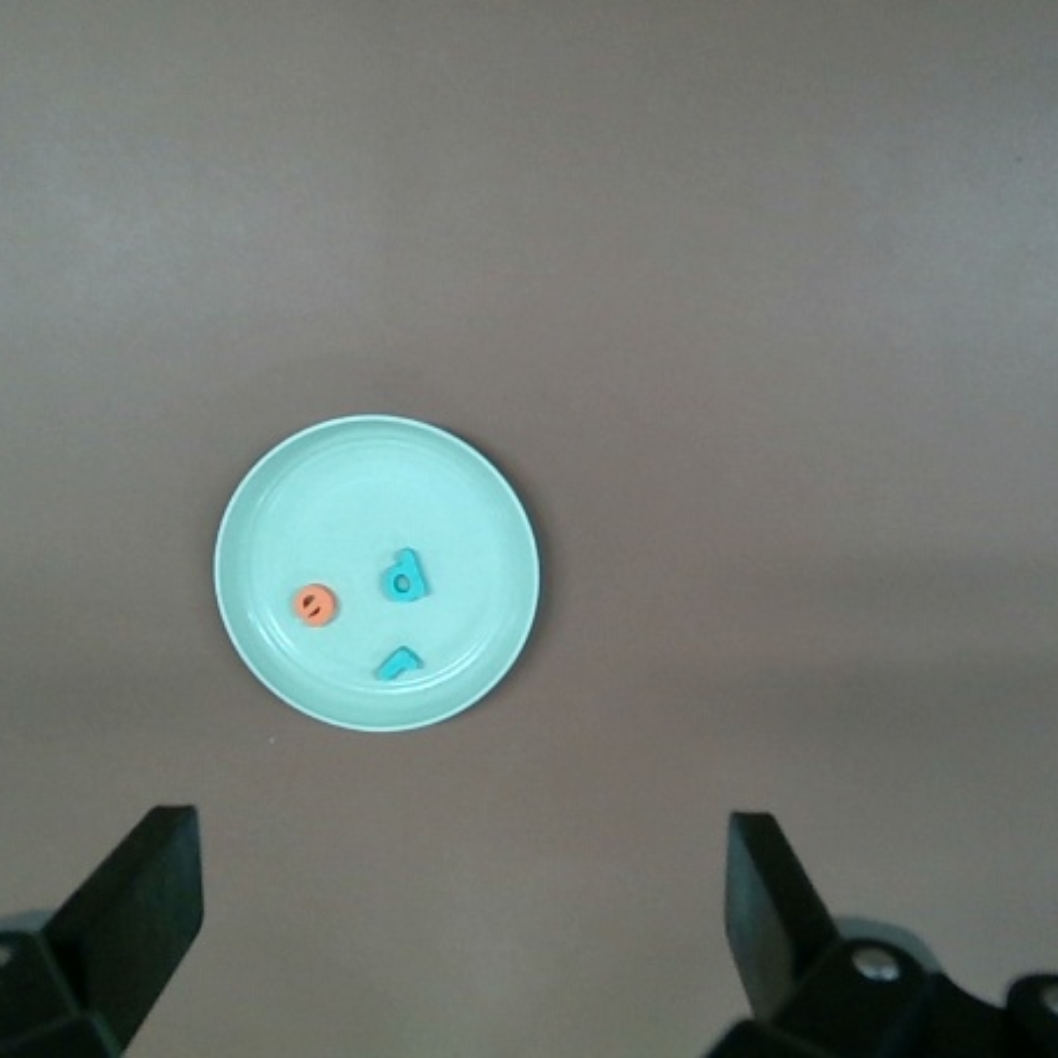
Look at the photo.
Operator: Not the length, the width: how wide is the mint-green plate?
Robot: It's about 19.8 centimeters across.
